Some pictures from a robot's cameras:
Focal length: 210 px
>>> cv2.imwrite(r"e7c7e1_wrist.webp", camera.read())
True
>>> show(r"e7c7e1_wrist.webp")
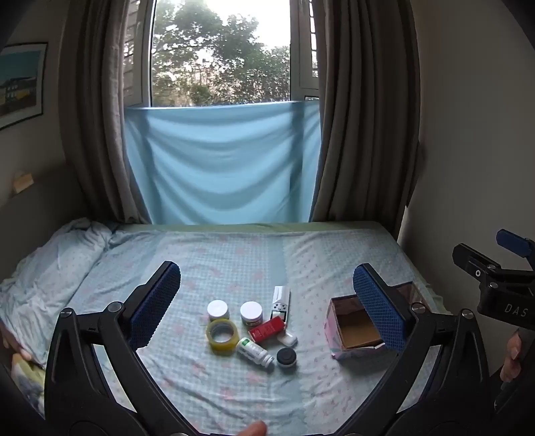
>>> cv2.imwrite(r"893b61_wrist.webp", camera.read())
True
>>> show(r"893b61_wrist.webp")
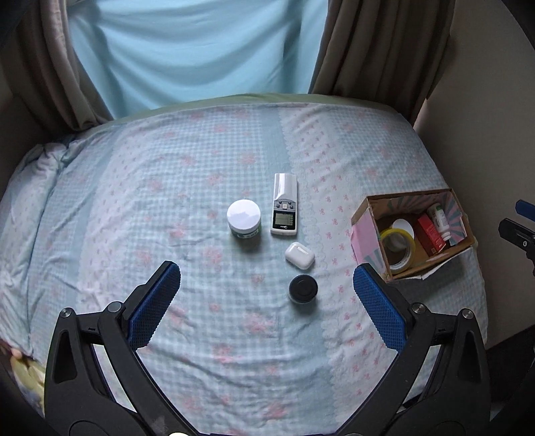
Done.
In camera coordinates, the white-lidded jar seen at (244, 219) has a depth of 40.4 centimetres.
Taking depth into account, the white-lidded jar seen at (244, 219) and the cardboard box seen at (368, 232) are 24.7 centimetres apart.
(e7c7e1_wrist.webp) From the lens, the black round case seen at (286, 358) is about 43.5 centimetres away.
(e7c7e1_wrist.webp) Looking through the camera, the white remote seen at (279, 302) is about 64.1 centimetres away.
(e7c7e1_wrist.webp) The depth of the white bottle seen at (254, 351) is 45.4 centimetres.
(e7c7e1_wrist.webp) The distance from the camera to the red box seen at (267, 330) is 51.9 centimetres.
